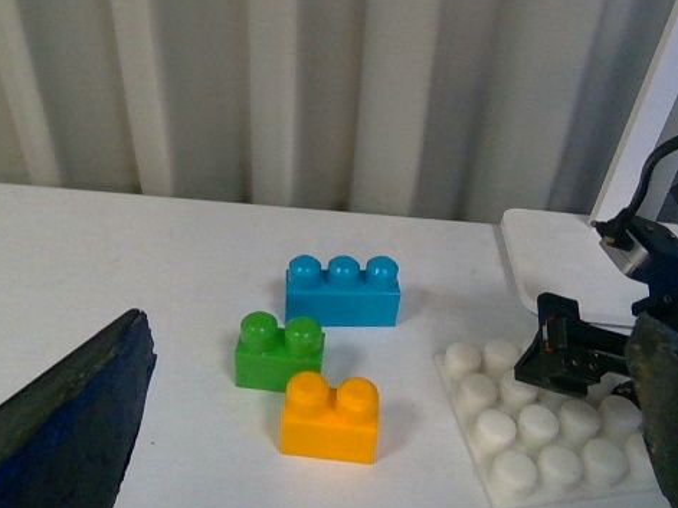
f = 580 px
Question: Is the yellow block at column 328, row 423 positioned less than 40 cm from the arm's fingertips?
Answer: yes

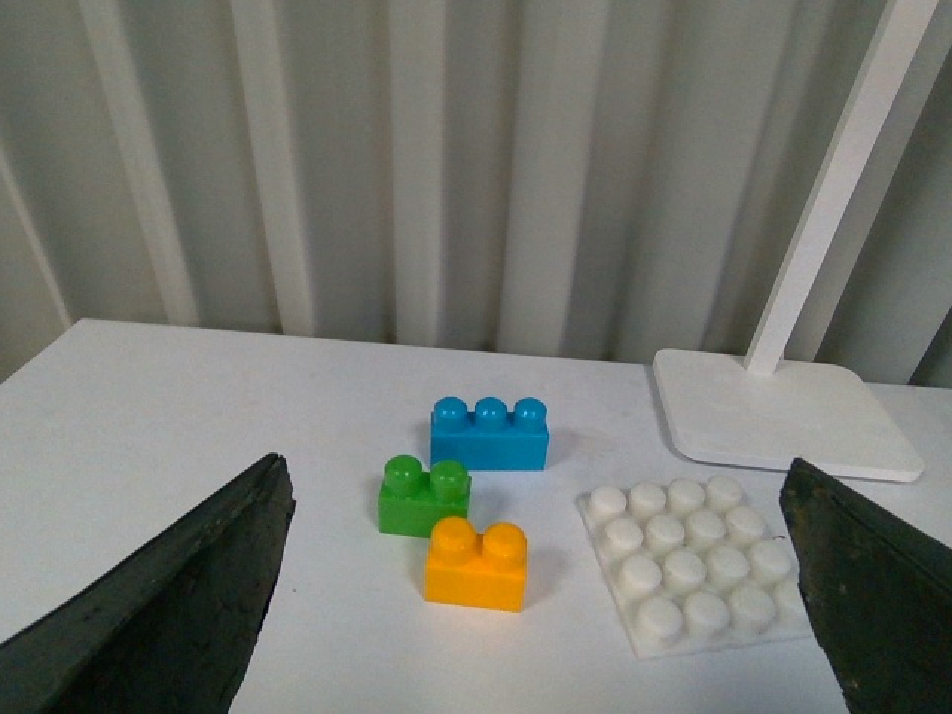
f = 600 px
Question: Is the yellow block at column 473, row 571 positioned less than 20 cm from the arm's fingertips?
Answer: no

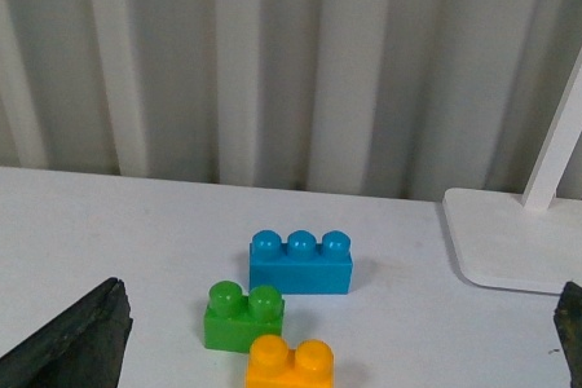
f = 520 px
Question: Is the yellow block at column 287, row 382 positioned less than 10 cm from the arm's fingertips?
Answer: no

